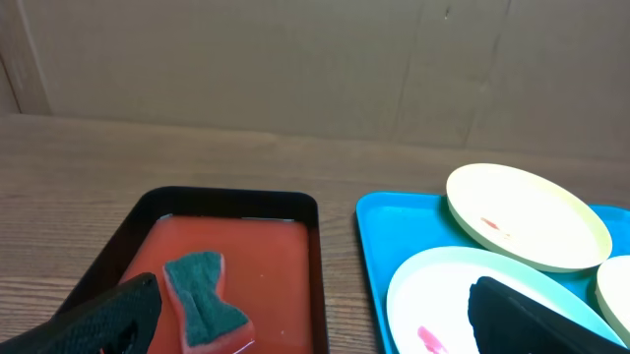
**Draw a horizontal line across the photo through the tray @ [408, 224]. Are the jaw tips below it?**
yes

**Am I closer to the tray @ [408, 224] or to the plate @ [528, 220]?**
tray

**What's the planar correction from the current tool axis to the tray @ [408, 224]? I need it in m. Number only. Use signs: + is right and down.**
0.112, 0.153

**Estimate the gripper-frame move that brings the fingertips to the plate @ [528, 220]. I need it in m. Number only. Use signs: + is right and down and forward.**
0.274, 0.159, 0.275

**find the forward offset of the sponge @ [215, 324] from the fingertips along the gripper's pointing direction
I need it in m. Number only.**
0.088

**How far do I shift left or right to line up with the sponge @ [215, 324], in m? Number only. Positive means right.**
-0.073

